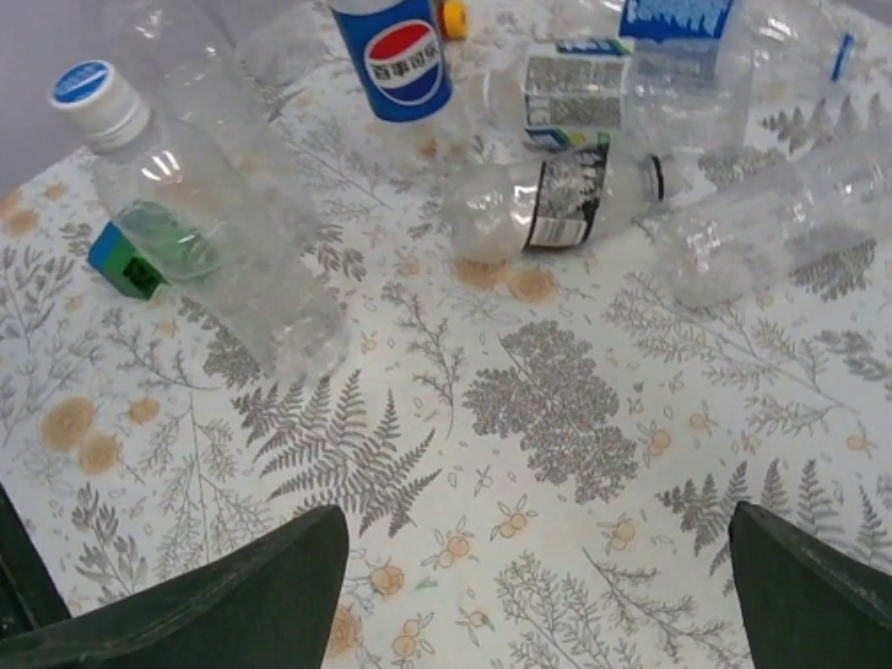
Reading the photo right to left like a line of Arabic text, do you come to the cap @ <92, 92> after or before the photo's centre?
after
Would sliding the Pepsi bottle @ <392, 36> leftward in the image start closing the horizontal gap to the cap @ <92, 92>?
yes
First claim: the Pepsi bottle @ <392, 36> is nearer the camera than the cap @ <92, 92>. Second claim: the cap @ <92, 92> is nearer the camera than the Pepsi bottle @ <392, 36>. Which is false, the second claim or the first claim?
the first claim
If the camera may only move in a straight line, which of the cap @ <92, 92> or the Pepsi bottle @ <392, 36> is the longer trip to bump?
the Pepsi bottle
